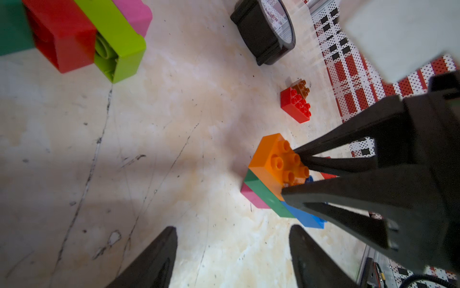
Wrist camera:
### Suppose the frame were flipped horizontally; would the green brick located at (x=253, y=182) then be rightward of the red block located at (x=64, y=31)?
no

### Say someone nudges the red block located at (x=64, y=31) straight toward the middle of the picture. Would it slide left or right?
right

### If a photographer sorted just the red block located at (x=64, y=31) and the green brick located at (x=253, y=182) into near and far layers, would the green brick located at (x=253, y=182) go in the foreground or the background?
the background

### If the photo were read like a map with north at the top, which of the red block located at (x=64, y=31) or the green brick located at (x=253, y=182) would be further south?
the green brick

